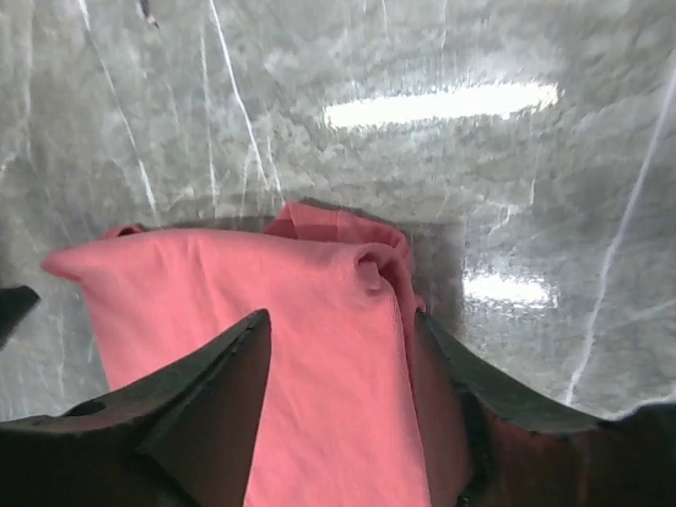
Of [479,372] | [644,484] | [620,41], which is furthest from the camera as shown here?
[620,41]

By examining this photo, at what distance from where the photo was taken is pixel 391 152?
0.199 meters

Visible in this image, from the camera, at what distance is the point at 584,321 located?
17.5cm

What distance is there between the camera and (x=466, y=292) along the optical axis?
199mm

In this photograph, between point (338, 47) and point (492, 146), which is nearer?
point (492, 146)

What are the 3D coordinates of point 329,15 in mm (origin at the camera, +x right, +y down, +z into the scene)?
(-3, -96, 196)

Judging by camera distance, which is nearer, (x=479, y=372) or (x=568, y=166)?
(x=479, y=372)

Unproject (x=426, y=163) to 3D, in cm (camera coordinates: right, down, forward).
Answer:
(3.5, -3.6, 19.2)

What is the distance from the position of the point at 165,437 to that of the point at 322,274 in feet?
0.381

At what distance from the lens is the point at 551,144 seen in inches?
6.40

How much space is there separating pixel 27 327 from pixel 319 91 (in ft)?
1.463

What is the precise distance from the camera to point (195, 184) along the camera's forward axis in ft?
0.907

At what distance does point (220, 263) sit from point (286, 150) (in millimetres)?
62

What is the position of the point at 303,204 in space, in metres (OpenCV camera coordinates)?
(-0.016, -0.024, 0.234)

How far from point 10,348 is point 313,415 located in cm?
47.9

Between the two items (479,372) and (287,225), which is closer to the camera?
(479,372)

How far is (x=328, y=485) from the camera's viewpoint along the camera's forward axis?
238mm

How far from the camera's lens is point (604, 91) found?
14.9 cm

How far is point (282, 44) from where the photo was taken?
21.3 centimetres

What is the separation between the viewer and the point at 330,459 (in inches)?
9.21

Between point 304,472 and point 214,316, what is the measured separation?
0.092 m

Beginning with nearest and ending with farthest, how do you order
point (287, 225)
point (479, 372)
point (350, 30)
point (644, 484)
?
point (644, 484)
point (479, 372)
point (350, 30)
point (287, 225)

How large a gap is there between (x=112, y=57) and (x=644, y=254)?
0.288 metres
